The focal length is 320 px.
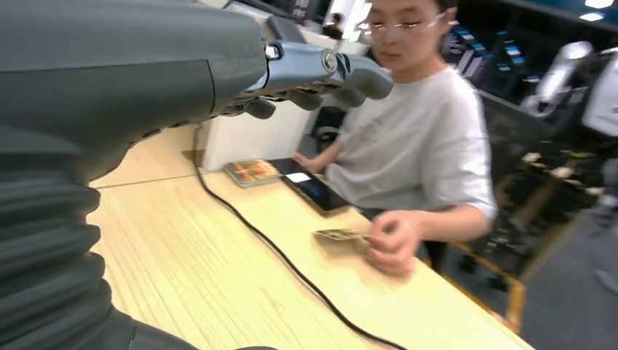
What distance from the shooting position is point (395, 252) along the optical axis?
458 millimetres

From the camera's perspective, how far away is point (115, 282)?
0.290 metres
